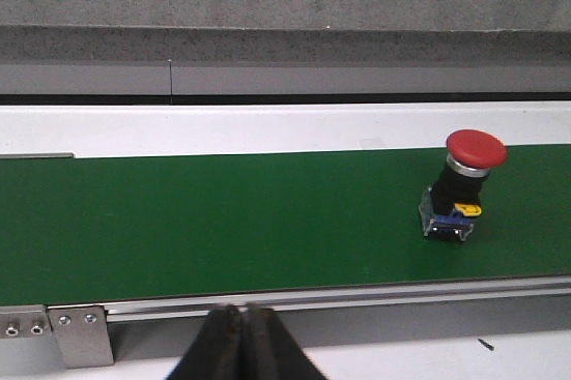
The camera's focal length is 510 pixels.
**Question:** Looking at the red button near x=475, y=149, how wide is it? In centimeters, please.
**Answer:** about 3.7 centimeters

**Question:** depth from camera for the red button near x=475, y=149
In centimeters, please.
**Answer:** about 34.0 centimeters

